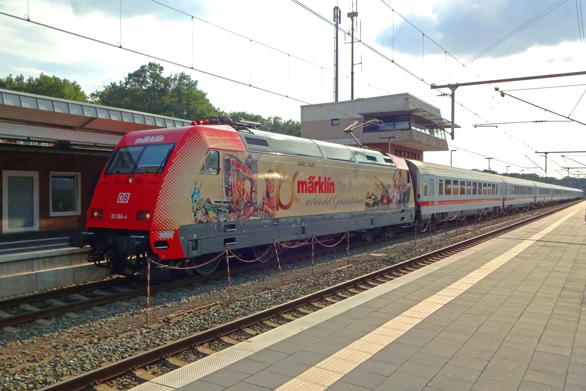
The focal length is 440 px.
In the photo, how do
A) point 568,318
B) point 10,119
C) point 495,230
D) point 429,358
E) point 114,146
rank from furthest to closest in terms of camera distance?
point 495,230, point 114,146, point 10,119, point 568,318, point 429,358

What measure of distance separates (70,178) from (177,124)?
449 centimetres

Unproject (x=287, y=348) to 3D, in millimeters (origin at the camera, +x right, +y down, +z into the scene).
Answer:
(-67, 1995, 5789)

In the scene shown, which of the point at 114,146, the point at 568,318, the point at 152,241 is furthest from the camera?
the point at 114,146

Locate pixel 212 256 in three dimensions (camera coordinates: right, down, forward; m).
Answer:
(-1.97, 1.50, 10.85)

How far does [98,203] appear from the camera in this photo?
992cm

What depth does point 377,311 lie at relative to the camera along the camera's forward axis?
299 inches

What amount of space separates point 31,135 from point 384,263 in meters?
10.5

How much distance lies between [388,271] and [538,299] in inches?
144

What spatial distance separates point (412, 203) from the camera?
2034cm

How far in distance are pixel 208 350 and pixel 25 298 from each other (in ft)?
14.9

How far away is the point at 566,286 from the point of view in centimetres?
957

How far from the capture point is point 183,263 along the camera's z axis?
10469mm

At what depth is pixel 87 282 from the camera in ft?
34.6

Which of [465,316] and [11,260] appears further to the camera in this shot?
[11,260]

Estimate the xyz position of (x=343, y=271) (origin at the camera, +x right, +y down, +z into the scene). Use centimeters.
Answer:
(133, 202, 1173)

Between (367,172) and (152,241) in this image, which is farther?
(367,172)

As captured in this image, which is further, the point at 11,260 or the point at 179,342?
the point at 11,260

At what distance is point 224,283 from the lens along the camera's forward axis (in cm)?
1033

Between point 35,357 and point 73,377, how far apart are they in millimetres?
1269

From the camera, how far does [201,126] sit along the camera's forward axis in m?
9.65

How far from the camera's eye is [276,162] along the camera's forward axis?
11734 mm

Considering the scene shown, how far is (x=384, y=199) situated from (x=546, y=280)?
7891 millimetres
